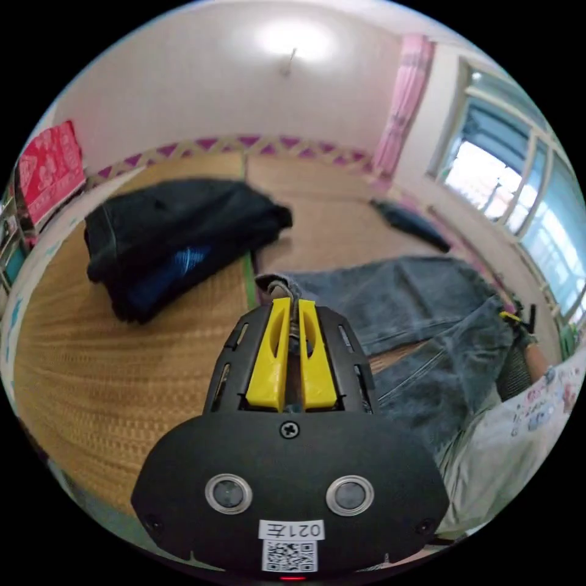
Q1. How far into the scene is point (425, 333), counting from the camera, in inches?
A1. Looks like 11.1 in.

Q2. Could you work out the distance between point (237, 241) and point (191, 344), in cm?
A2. 18.6 cm

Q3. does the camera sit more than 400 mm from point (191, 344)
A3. No

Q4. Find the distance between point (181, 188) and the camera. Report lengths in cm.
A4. Close to 26.5 cm.

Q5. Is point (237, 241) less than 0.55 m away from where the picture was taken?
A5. Yes

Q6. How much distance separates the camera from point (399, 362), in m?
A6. Estimated at 0.244 m.

